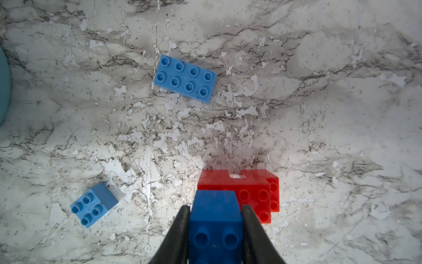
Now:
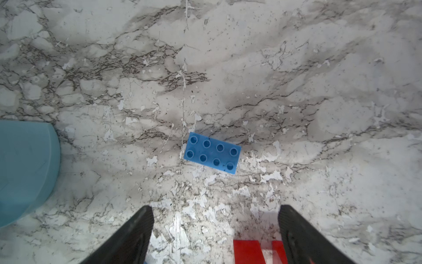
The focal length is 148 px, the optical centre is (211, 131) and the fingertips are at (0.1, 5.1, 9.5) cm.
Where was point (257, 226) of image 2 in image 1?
[229, 161]
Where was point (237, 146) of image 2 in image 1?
[212, 72]
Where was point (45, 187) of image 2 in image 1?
out of view
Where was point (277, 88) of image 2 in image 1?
[259, 17]
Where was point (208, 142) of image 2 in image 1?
[180, 65]
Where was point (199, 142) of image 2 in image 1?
[171, 64]
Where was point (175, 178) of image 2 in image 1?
[145, 110]
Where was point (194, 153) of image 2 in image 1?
[166, 77]
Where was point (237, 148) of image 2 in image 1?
[212, 73]
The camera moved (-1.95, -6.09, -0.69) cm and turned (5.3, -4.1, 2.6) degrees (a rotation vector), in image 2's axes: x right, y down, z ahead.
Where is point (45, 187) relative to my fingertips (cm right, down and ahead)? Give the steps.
Match in image 1: out of view, so can't triangulate
Depth: about 19.0 cm
Right of the camera: about -21.5 cm
Down from the camera: about 6.8 cm
From the fingertips = (right, down, depth) - fingertips = (-21.5, 6.8, 19.0) - (0.1, 5.1, 9.5) = (-21.6, 1.7, 9.5) cm
Between the fingers? no
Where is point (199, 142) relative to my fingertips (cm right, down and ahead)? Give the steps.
Match in image 1: (171, 64)
Lens distortion: small, but non-square pixels can throw off triangulation
Depth: about 17.6 cm
Right of the camera = (x - centre x) * depth / focal length = (199 - 211) * 17.6 / 148 = -1.4 cm
Down from the camera = (y - centre y) * depth / focal length = (142 - 131) * 17.6 / 148 = 1.3 cm
From the fingertips = (right, down, depth) - fingertips = (-1.4, 1.3, 17.6) - (0.1, 5.1, 9.5) = (-1.5, -3.8, 8.1) cm
Between the fingers? no
